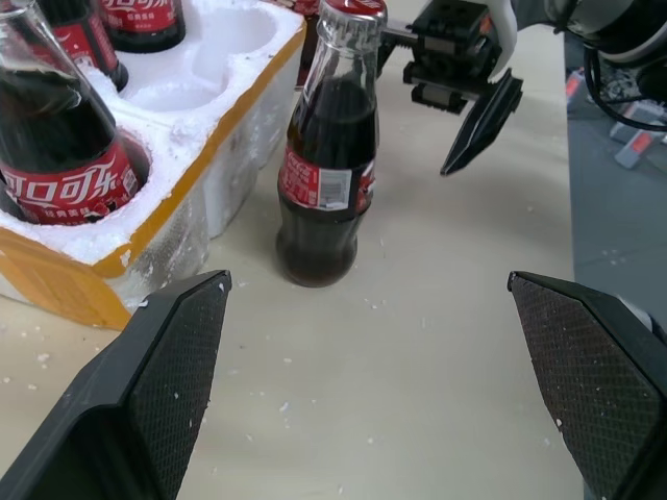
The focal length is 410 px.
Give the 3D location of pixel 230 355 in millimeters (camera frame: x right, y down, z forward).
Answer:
(-59, 61, 242)

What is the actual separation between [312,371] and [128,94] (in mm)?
211

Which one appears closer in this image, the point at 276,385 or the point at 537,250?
the point at 276,385

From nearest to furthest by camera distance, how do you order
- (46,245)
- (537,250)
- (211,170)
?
(46,245) → (211,170) → (537,250)

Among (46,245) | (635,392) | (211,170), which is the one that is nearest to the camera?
(635,392)

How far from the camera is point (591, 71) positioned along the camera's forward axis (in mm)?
349

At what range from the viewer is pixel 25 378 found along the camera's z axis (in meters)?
0.22

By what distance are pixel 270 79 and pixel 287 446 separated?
0.22m

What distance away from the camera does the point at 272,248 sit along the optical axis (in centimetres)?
29.1

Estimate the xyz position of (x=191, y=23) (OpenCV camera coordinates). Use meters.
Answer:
(-0.105, -0.172, 0.307)

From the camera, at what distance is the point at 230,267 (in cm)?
27.8

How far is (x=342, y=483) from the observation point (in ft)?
0.69

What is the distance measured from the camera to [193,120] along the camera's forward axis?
0.22m

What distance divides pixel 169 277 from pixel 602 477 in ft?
0.67

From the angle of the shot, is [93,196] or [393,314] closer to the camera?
[93,196]

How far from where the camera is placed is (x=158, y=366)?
0.06m

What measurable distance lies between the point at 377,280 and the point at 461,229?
8.8 centimetres

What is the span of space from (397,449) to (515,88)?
22.4 centimetres

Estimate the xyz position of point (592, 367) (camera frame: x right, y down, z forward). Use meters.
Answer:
(0.045, 0.020, 0.071)

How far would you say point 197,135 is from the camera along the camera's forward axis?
0.21 metres

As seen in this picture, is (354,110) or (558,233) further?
(558,233)

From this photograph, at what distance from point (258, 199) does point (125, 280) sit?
14.7 cm

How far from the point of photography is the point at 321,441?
0.721 feet
